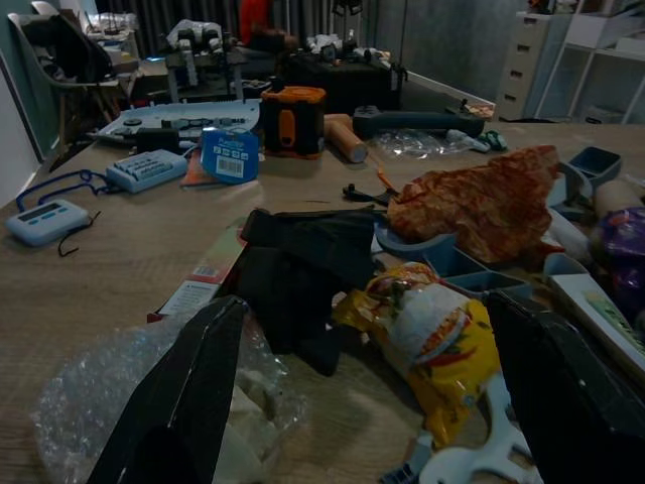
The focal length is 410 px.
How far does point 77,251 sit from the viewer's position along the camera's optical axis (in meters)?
0.389

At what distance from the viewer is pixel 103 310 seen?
32.1 cm

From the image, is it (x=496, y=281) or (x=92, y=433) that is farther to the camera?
(x=496, y=281)

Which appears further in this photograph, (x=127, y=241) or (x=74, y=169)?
(x=74, y=169)

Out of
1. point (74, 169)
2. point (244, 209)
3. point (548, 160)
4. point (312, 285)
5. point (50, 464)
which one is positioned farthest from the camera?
point (74, 169)

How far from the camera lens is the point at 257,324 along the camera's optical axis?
25.4 cm

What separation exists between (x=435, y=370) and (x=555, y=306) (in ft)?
0.462

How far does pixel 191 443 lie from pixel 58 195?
519 millimetres

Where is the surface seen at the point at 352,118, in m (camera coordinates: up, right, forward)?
(0.199, 0.039, 0.662)

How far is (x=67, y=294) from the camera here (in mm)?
336

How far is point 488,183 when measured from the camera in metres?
0.369

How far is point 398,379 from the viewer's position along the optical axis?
10.61 inches

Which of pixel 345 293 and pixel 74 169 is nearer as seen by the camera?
pixel 345 293

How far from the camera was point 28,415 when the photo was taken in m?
0.243

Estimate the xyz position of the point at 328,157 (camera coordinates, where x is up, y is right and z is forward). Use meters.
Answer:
(0.124, 0.001, 0.599)

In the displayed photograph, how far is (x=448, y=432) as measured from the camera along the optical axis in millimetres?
226

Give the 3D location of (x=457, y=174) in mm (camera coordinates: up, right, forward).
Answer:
(68, 127, 411)

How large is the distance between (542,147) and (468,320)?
217 millimetres

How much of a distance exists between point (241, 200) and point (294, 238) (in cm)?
23.6

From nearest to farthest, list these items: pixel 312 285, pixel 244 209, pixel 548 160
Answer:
pixel 312 285 → pixel 548 160 → pixel 244 209

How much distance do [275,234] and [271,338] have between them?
6.7 centimetres

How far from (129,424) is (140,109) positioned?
0.778m

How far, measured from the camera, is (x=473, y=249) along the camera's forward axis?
0.359 meters
